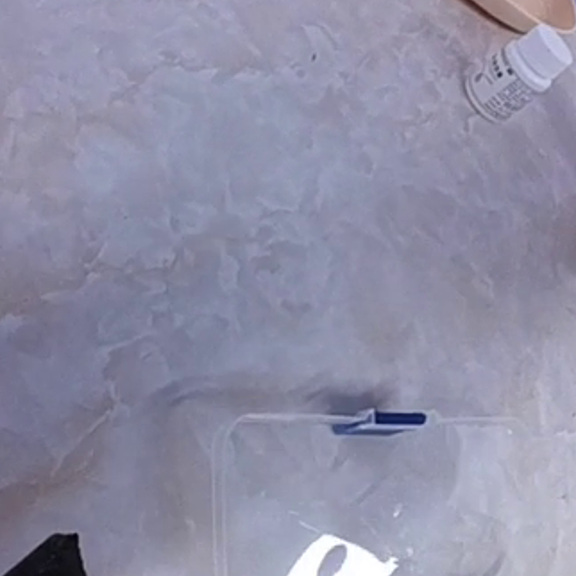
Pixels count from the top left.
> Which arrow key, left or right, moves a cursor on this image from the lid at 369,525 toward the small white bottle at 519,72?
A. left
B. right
B
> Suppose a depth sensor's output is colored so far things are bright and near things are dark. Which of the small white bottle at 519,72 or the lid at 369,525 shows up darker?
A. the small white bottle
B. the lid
B
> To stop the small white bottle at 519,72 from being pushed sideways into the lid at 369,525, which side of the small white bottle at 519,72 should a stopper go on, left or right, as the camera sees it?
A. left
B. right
A
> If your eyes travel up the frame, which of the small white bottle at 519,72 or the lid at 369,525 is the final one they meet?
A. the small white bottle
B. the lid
A
